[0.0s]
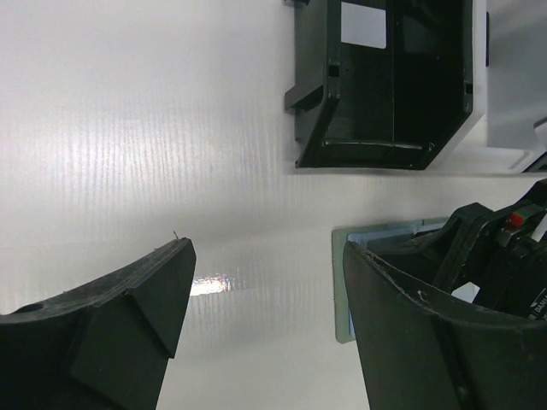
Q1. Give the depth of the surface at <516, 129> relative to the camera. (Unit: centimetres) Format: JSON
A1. {"answer_cm": 32.1}

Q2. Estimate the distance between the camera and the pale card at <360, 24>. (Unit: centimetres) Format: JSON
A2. {"answer_cm": 29.4}

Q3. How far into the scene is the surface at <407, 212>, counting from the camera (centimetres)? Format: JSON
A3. {"answer_cm": 32.2}

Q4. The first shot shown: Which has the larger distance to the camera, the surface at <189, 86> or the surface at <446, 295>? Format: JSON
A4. {"answer": "surface at <189, 86>"}

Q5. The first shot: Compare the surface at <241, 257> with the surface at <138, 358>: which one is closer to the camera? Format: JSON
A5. {"answer": "surface at <138, 358>"}

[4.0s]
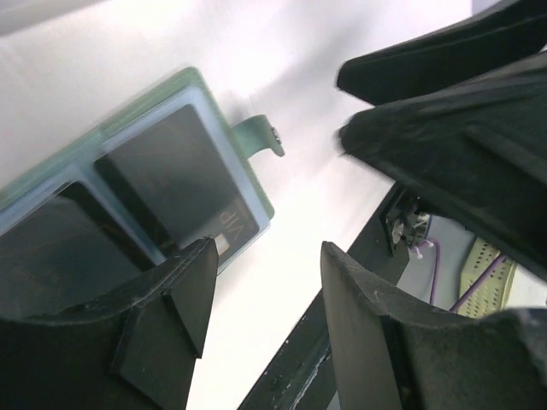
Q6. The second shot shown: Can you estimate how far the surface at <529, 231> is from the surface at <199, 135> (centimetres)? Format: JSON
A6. {"answer_cm": 14.9}

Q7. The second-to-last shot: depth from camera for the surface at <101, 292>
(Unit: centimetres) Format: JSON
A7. {"answer_cm": 8.5}

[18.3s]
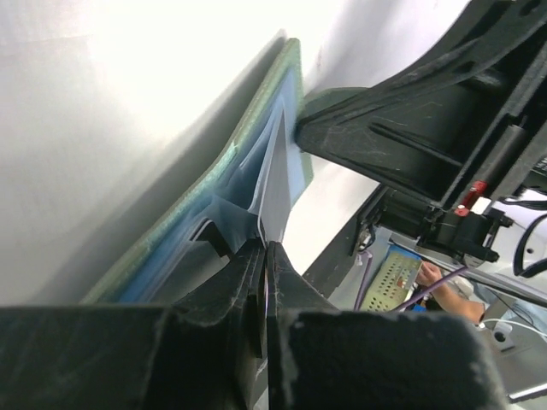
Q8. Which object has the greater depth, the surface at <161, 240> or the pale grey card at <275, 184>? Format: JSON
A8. {"answer": "pale grey card at <275, 184>"}

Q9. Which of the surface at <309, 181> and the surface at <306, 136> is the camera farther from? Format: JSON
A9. {"answer": "surface at <309, 181>"}

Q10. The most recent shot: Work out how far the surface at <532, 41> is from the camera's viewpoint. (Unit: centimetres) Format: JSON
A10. {"answer_cm": 14.0}

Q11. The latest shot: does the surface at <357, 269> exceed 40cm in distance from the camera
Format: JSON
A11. {"answer": true}

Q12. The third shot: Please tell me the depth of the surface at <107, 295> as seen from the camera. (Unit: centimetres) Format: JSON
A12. {"answer_cm": 9.9}

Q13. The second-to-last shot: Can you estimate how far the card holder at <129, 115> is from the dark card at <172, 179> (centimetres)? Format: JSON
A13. {"answer_cm": 3.6}

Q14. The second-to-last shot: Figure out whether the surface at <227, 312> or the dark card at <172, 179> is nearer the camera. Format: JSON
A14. {"answer": "dark card at <172, 179>"}

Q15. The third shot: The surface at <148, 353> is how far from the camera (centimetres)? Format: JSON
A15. {"answer_cm": 3.1}

